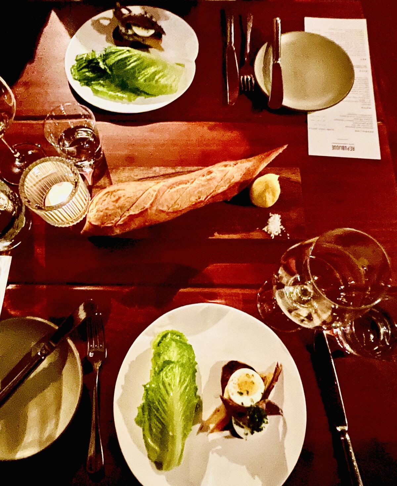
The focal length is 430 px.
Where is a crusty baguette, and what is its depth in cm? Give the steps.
Location: (169, 195)
Opposite edges: (86, 221), (285, 146)
Apparent size = sqrt((285 - 86)**2 + (221 - 146)**2) = 213 px
Actual size ~ 31.4 cm
Depth = focal length * actual size / apparent size = 430 * 31.4 / 213 = 63.4 cm
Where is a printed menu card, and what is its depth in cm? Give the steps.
Location: (357, 104)
Opposite edges: (345, 19), (347, 156)
Apparent size = sqrt((347 - 345)**2 + (156 - 19)**2) = 137 px
Actual size ~ 23.6 cm
Depth = focal length * actual size / apparent size = 430 * 23.6 / 137 = 74.1 cm
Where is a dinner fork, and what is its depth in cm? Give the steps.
Location: (97, 362)
Opposite edges: (95, 471), (97, 312)
Apparent size = sqrt((97 - 95)**2 + (471 - 312)**2) = 159 px
Actual size ~ 20.9 cm
Depth = focal length * actual size / apparent size = 430 * 20.9 / 159 = 56.5 cm
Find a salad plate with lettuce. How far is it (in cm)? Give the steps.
Location: (131, 64)
Opposite edges: (66, 69), (195, 59)
Apparent size = sqrt((195 - 66)**2 + (69 - 59)**2) = 129 px
Actual size ~ 22.2 cm
Depth = focal length * actual size / apparent size = 430 * 22.2 / 129 = 74.0 cm
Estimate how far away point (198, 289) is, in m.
0.616
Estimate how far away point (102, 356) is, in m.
0.561
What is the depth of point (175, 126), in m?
0.712
